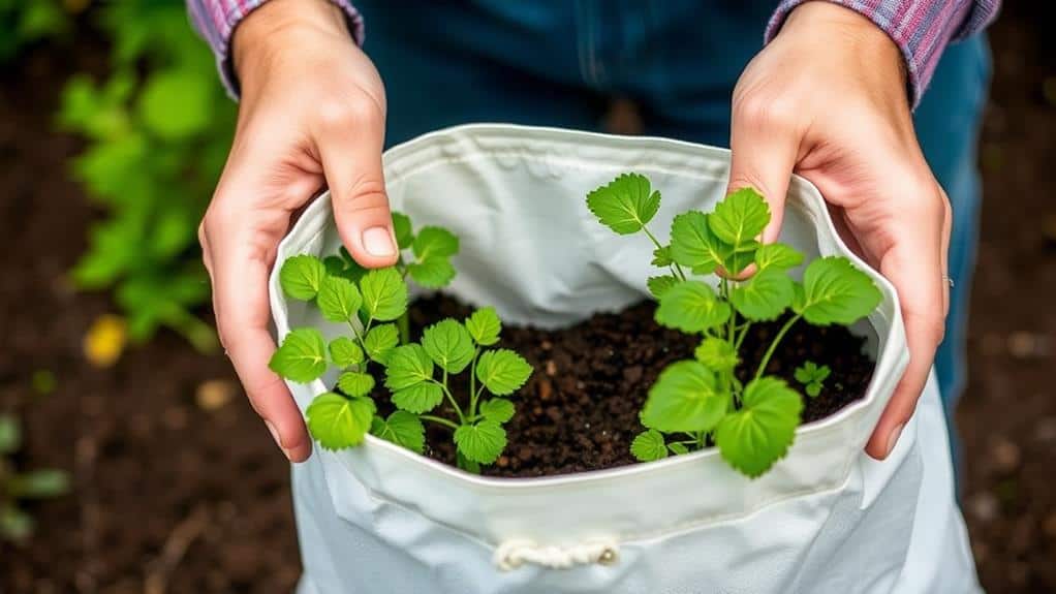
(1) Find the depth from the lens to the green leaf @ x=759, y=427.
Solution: Approximately 74.9 centimetres
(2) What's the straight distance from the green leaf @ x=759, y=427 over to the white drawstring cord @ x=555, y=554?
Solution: Approximately 11.6 centimetres
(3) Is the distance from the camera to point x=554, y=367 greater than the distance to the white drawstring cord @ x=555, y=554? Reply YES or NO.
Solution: YES
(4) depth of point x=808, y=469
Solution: Approximately 77.9 centimetres
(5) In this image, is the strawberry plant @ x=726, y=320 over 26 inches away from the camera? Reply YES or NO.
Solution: YES
